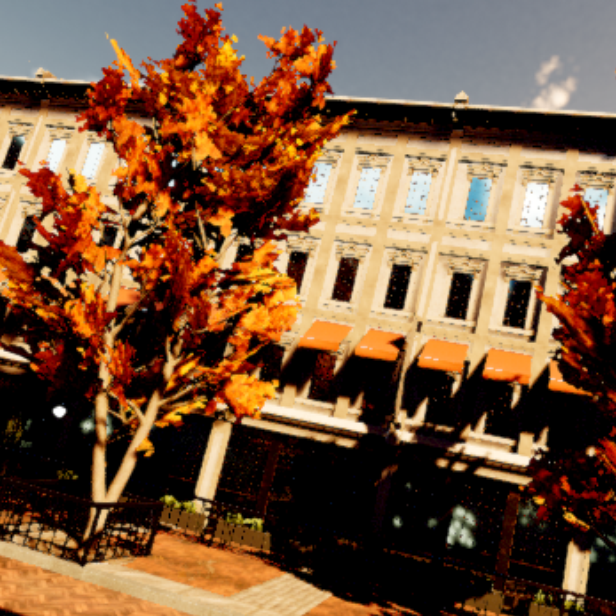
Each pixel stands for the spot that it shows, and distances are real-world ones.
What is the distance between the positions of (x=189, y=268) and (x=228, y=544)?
25.4 ft

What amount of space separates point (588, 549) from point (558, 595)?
1.35 m

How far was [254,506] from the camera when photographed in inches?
615

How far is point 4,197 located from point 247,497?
46.1 ft

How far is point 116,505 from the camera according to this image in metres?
10.0

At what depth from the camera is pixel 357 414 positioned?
15544 millimetres

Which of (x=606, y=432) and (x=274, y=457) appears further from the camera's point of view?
(x=274, y=457)

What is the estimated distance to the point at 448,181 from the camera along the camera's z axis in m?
16.8

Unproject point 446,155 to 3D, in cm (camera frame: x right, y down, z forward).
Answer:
(422, -451, 1710)

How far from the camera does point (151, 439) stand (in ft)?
56.4

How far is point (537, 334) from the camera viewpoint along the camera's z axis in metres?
14.7

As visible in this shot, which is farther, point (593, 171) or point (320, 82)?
point (593, 171)

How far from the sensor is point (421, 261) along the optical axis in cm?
1646

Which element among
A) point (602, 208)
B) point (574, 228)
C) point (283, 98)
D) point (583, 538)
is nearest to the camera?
point (574, 228)

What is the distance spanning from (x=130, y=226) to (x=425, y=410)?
8.58m

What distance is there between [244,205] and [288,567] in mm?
8048

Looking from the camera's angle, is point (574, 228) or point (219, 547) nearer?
point (574, 228)

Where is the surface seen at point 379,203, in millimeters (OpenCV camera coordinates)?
(2241, -3123, 17472)

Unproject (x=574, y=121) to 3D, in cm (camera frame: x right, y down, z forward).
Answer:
(754, -520, 1578)

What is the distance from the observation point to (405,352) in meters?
15.8

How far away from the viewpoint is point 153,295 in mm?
11554

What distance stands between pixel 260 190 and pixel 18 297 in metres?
5.16

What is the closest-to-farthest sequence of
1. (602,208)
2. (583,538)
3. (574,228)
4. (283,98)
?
(574,228) → (283,98) → (583,538) → (602,208)
